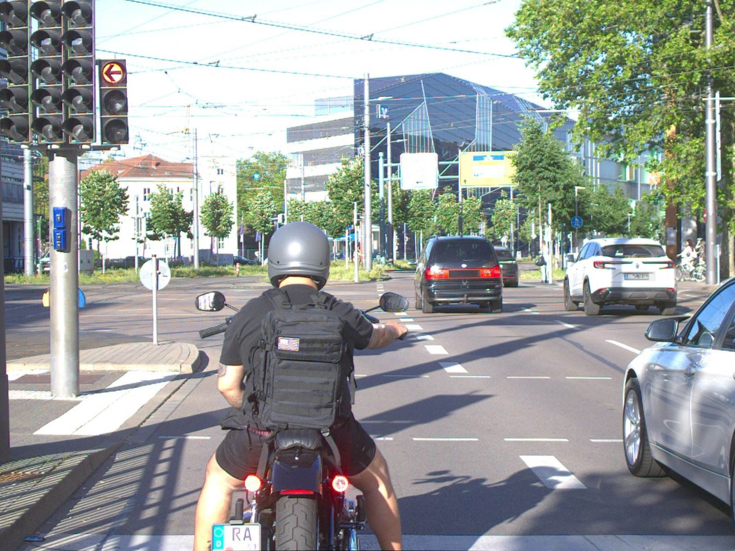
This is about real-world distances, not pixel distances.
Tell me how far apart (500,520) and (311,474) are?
324 centimetres

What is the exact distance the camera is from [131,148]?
15.0 metres

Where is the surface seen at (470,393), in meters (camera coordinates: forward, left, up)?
(16.27, -1.06, -1.21)

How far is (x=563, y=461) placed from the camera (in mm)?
11191

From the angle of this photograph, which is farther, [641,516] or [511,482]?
[511,482]

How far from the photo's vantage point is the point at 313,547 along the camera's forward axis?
576 cm

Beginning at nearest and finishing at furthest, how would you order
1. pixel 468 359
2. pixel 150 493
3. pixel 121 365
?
pixel 150 493 < pixel 121 365 < pixel 468 359

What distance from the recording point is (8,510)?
8.23 meters

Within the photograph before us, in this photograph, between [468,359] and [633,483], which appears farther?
[468,359]

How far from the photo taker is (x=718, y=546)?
26.7ft

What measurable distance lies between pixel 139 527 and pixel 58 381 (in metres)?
8.56

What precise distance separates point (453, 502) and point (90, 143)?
6.71 meters

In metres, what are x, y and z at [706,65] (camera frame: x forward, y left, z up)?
(63.09, -13.55, 8.34)

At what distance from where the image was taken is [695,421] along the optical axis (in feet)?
29.4

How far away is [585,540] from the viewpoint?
8264mm

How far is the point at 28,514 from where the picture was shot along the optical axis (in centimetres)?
816

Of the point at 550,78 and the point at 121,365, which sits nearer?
the point at 121,365

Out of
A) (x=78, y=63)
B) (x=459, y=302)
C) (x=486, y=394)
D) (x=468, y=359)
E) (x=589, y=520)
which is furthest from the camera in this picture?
(x=459, y=302)

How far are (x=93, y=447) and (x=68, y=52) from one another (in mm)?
4806

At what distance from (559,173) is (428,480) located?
216ft

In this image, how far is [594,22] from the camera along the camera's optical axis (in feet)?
211

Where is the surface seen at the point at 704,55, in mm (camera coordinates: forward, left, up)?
(61936, -13218, 8593)

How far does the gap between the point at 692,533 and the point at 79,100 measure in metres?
8.24
